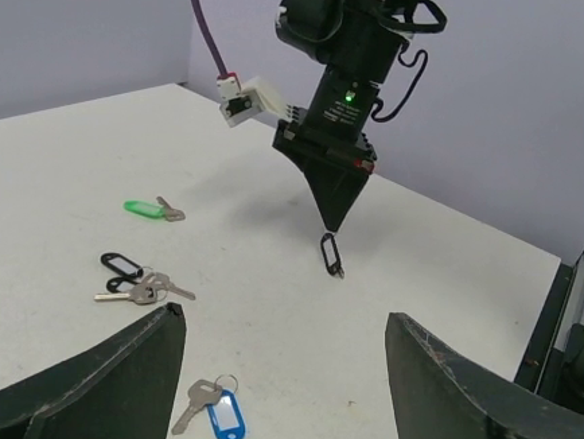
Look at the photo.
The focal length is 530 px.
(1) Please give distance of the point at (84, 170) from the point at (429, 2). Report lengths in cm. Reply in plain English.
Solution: approx 42.8 cm
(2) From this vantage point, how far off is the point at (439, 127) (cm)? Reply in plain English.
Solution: It's about 78.0 cm away.
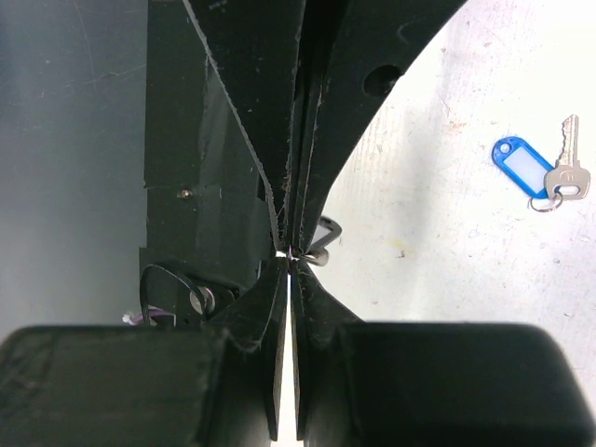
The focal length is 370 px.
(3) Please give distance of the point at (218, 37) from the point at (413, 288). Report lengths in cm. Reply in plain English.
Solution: approx 25.9 cm
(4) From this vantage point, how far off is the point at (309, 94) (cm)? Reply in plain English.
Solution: It's about 8.0 cm away.
